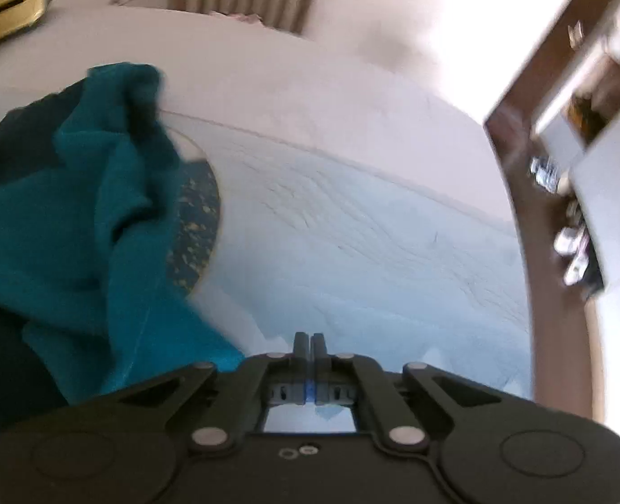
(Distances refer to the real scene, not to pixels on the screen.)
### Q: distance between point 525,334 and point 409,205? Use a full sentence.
As the crow flies, point 525,334 to point 409,205 is 171 mm.

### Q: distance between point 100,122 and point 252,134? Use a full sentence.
As the crow flies, point 100,122 to point 252,134 is 144 mm.

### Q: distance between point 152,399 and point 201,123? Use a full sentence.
As the crow flies, point 152,399 to point 201,123 is 283 mm.

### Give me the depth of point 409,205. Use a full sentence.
Point 409,205 lies at roughly 306 mm from the camera.

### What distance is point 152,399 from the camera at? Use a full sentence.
Along the camera's viewing axis, point 152,399 is 68 mm out.

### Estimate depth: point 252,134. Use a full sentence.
Point 252,134 is at a depth of 300 mm.

